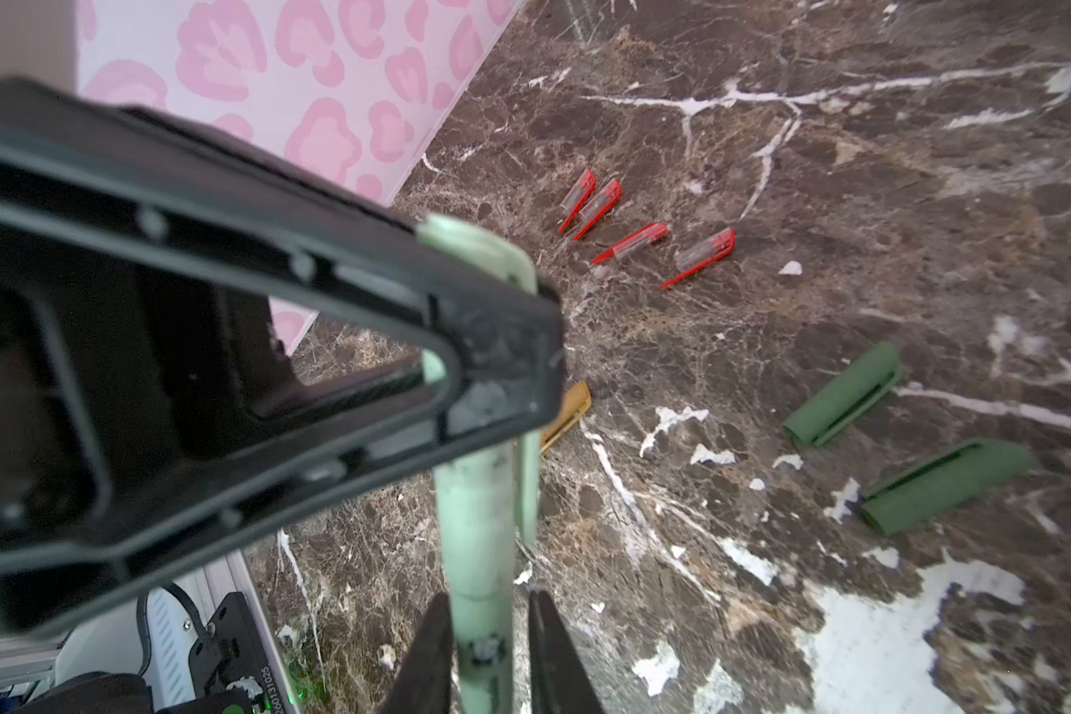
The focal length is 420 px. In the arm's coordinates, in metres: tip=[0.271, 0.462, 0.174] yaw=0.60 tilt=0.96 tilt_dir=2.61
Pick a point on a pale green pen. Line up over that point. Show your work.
Pale green pen: at (492, 253)
Spot straight below the gripper: (638, 543)
Offset right in the picture ≈ 0.031 m (measured parallel to the ground, though from here the point appears left of the landing spot)
Offset up in the picture ≈ 0.044 m
Picture right, in the arm's axes = (cos(yaw), sin(yaw)) = (cos(0.60), sin(0.60)) = (0.825, 0.565)
Picture up, in the arm's axes = (-sin(yaw), cos(yaw)) = (-0.565, 0.825)
Move = offset right × picture right + offset up × picture up = 0.031 × (0.825, 0.565) + 0.044 × (-0.565, 0.825) = (0.001, 0.054) m
Goal = tip + move = (0.271, 0.462) + (0.001, 0.054) = (0.272, 0.516) m
Length of the move = √(0.001² + 0.054²) = 0.054 m
Already lined up (within 0.02 m)? 0.054 ≥ 0.02, so no
